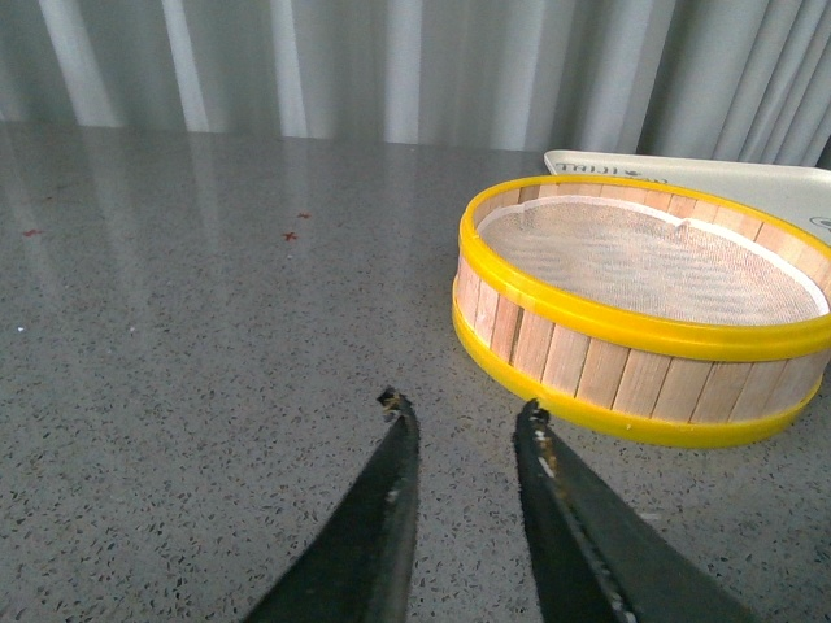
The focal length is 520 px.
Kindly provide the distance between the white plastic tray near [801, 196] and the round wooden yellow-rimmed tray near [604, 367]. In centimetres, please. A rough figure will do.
~56 centimetres
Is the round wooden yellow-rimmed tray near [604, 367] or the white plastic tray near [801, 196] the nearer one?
the round wooden yellow-rimmed tray
